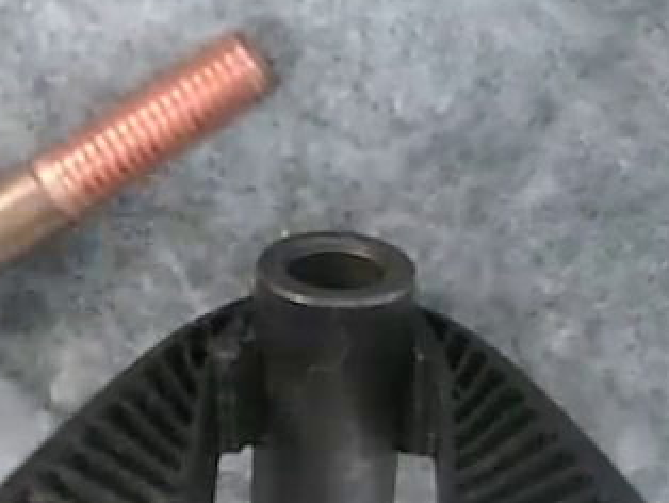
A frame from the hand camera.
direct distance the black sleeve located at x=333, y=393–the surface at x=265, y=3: 5.0 centimetres
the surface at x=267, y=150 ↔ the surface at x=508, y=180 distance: 3.2 centimetres
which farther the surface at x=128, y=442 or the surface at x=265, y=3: the surface at x=265, y=3
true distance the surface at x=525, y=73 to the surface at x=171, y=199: 4.9 centimetres
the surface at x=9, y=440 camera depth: 12.2 centimetres
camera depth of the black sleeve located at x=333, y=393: 11.0 centimetres
